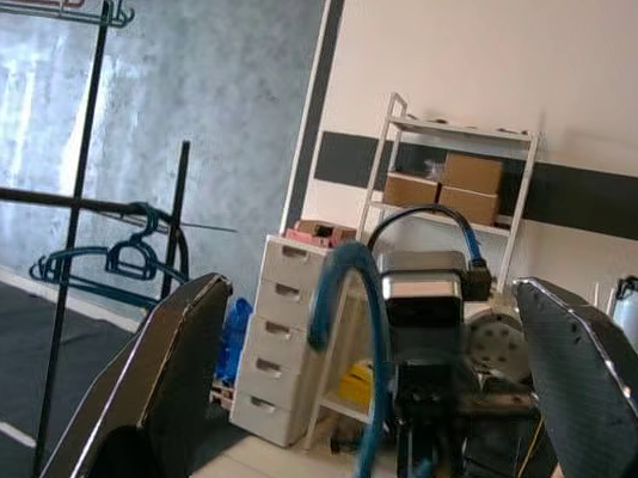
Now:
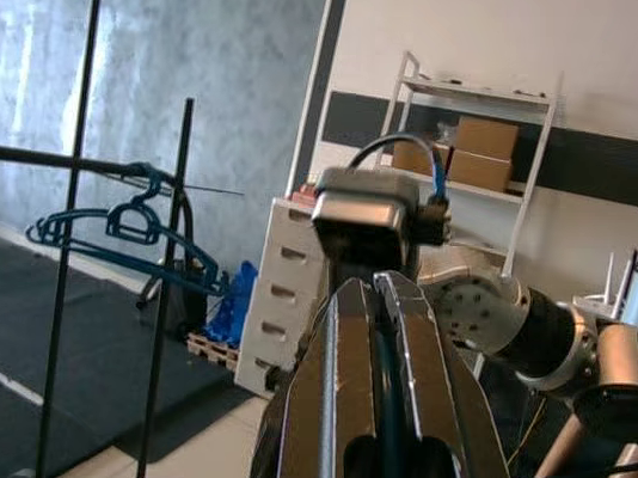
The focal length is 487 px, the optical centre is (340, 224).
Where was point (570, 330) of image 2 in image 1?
moved
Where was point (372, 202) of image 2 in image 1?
moved
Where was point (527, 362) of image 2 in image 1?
moved
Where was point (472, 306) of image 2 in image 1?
moved
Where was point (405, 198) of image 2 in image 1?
moved
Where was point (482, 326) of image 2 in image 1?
moved
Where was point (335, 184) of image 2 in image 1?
moved
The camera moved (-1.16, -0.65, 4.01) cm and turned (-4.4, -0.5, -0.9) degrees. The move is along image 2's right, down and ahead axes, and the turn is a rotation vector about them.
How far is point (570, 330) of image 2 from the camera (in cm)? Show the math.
Same point in image 1: it moved, so can't triangulate
Depth: about 33.9 cm
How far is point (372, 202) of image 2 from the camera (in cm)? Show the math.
Same point in image 1: it moved, so can't triangulate
Depth: about 21.9 cm
